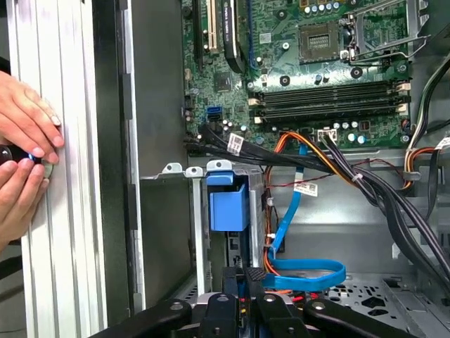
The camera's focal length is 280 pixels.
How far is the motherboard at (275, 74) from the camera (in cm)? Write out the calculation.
Actual size ≈ 24.6 cm
Opposite edges: (184, 74), (408, 74)
Size in pixels = 408 − 184 = 224 px
Depth = focal length × actual size ÷ size in pixels = 280 × 24.6 ÷ 224 = 30.8 cm
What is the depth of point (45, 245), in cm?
42.5
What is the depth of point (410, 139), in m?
0.285
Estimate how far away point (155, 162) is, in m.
0.233
